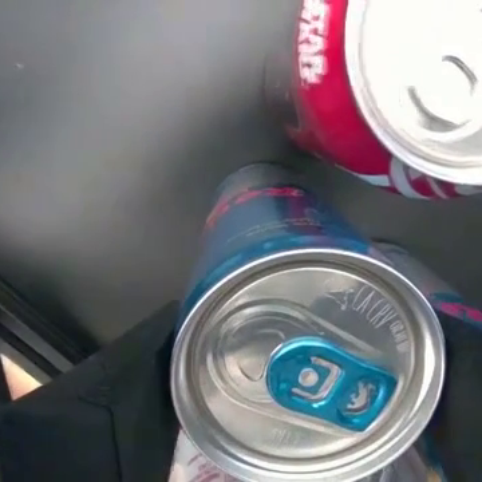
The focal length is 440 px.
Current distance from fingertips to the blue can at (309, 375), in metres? approximately 0.031 metres
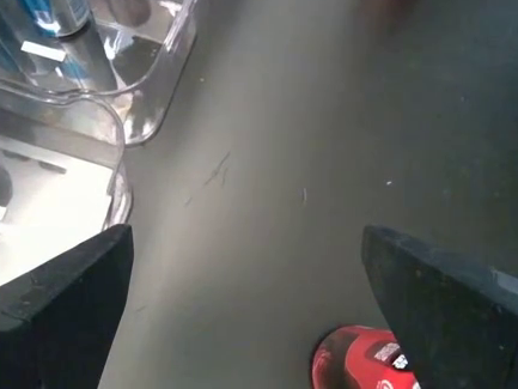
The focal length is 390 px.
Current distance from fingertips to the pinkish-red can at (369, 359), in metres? approximately 0.130 metres
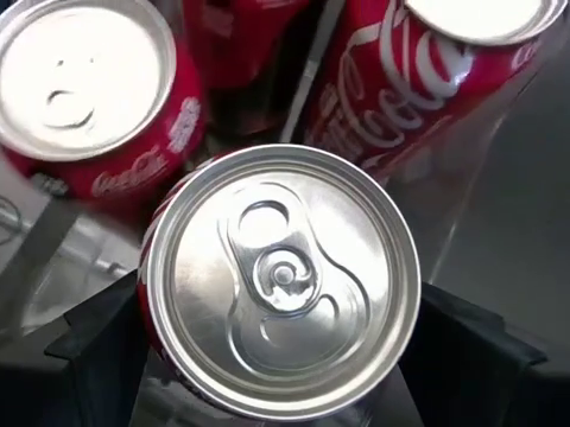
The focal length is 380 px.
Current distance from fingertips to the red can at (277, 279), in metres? approximately 0.030 metres
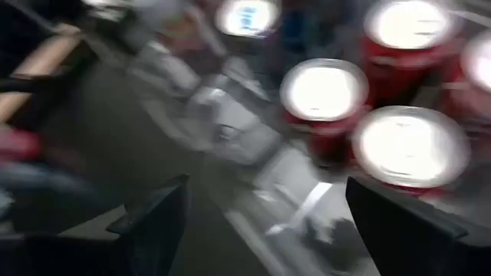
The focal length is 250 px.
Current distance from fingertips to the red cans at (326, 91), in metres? approximately 0.105 metres
